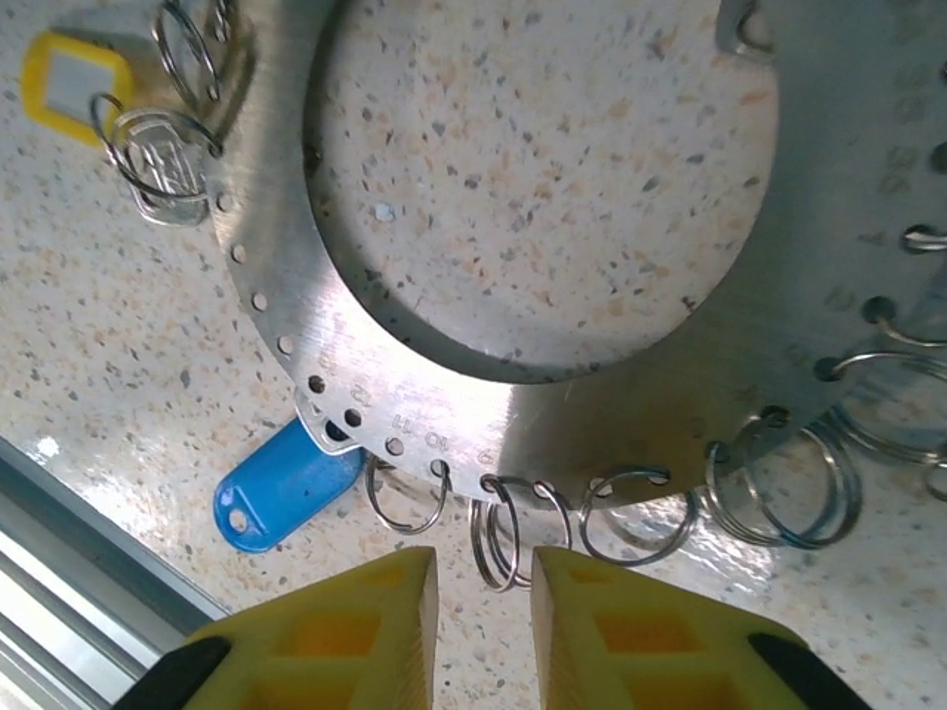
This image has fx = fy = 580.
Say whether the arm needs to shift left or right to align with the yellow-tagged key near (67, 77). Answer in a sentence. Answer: To line up with the yellow-tagged key near (67, 77), the gripper must shift left.
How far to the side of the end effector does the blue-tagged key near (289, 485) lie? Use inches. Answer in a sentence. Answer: To line the gripper up with the blue-tagged key near (289, 485), it needs to move 1.8 inches left.
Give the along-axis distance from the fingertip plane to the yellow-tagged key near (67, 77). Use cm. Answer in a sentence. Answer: Along the gripper's pointing direction, the yellow-tagged key near (67, 77) lies ahead of the fingertips by 8.2 centimetres.
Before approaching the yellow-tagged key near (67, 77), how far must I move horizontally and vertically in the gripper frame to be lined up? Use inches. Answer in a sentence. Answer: The sideways and vertical offset from the gripper's axis to the yellow-tagged key near (67, 77) is 3.8 inches left and 2.8 inches up.
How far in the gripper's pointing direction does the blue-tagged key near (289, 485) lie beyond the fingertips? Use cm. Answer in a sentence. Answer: Moving straight along its axis, the tool tip reaches the level of the blue-tagged key near (289, 485) after 4.4 centimetres.
